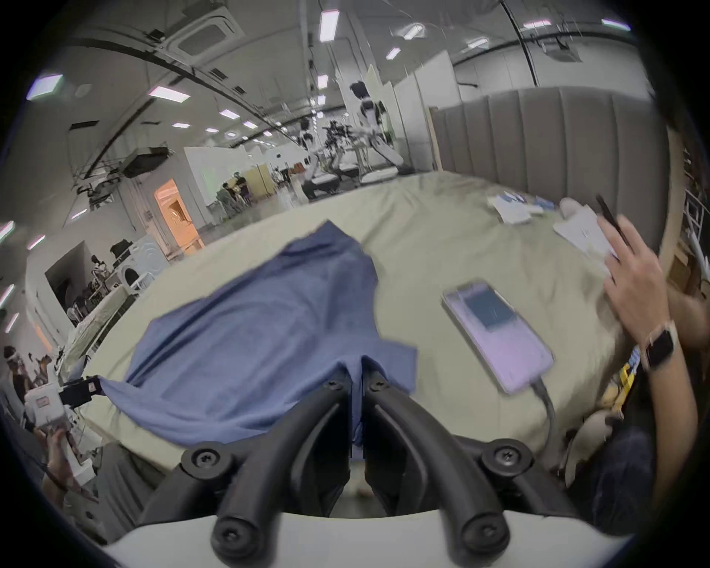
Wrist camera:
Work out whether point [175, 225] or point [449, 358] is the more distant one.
Point [175, 225]

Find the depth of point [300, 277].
36.0 cm

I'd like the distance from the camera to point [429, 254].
32.6 cm

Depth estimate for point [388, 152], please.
227.9 cm

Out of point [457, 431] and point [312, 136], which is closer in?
Point [457, 431]

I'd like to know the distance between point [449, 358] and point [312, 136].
412.7 cm

